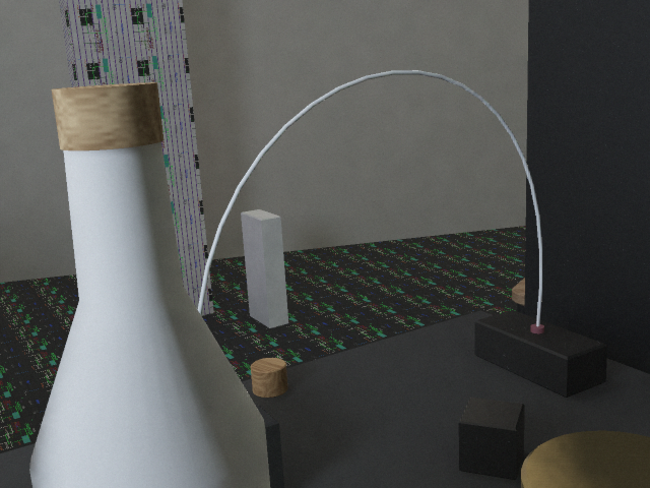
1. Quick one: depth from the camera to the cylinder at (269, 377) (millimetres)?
671
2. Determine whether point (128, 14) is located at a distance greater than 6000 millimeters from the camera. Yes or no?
no
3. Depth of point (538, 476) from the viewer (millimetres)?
277
